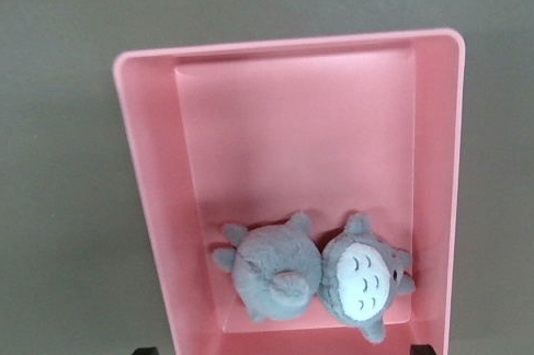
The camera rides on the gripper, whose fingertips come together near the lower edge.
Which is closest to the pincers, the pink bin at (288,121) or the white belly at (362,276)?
the white belly
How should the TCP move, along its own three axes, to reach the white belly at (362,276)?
right: 5.7 cm, down: 3.5 cm, forward: 21.4 cm
